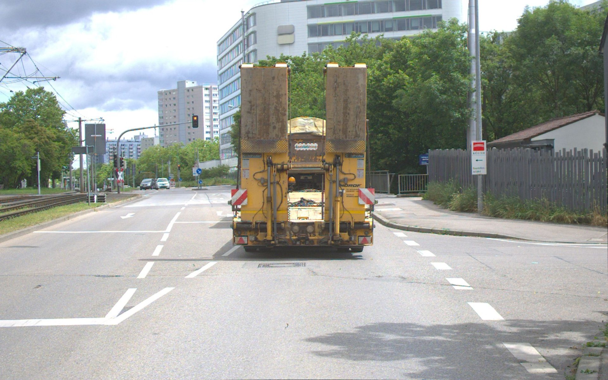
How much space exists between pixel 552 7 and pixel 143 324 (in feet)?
151

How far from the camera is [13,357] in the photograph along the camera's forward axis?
883 centimetres

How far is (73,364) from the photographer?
8.59 meters

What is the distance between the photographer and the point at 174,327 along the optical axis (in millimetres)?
10578

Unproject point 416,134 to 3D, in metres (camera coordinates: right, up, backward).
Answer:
(6.30, 2.81, -59.43)

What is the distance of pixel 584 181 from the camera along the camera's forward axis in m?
28.7

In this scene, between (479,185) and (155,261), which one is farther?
(479,185)

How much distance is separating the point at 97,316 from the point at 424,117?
148ft

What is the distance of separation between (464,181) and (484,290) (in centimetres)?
2158

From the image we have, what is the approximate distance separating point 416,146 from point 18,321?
5140 centimetres

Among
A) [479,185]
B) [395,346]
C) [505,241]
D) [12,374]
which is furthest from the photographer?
[479,185]

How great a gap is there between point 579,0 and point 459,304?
4741cm

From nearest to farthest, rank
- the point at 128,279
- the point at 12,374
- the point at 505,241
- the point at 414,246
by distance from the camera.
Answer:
the point at 12,374, the point at 128,279, the point at 414,246, the point at 505,241

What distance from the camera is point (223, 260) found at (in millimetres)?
19238

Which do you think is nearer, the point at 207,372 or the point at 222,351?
the point at 207,372

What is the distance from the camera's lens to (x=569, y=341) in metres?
10.1

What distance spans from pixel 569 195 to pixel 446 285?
15.1m

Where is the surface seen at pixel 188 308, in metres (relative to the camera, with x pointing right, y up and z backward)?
(-1.26, -1.36, -12.13)

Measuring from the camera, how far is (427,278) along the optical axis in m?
16.1

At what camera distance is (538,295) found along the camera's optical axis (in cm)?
1390

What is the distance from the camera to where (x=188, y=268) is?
17.6 m

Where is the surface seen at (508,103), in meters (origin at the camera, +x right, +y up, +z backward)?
(10.43, 4.14, -54.73)
